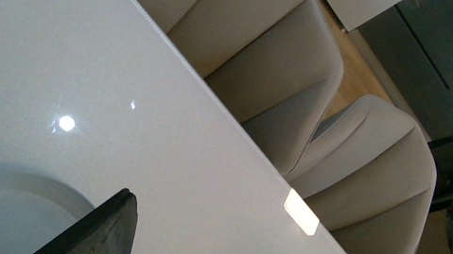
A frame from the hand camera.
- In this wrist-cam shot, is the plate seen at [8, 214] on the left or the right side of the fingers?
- left
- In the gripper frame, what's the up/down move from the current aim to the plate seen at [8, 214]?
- 19 centimetres down
